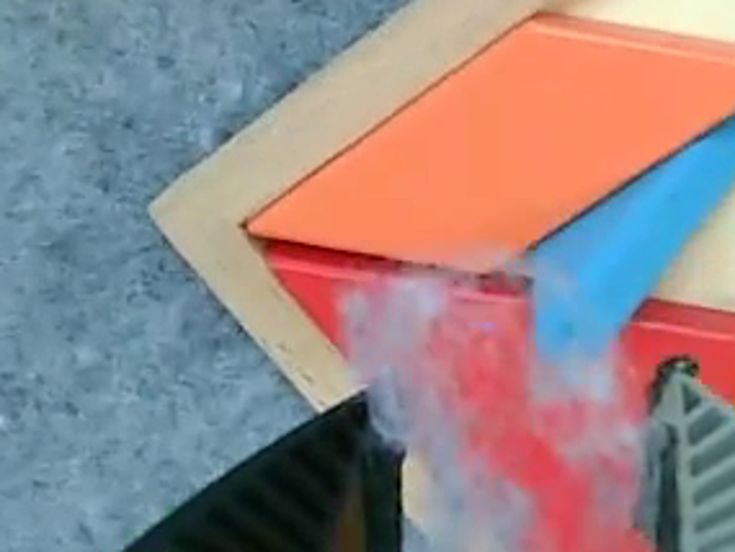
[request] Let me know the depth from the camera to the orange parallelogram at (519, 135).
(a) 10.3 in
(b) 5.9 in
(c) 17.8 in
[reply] (b) 5.9 in
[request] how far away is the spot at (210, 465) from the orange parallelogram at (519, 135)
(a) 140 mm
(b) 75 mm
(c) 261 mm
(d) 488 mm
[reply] (b) 75 mm
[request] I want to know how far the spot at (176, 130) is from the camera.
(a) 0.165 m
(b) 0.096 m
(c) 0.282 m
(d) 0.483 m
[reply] (a) 0.165 m
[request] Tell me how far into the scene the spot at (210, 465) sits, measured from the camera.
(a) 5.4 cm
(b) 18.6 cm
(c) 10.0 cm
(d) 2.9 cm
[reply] (b) 18.6 cm
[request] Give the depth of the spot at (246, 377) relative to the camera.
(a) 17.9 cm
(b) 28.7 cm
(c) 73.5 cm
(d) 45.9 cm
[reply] (a) 17.9 cm
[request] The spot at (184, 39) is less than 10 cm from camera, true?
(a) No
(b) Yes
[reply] (a) No
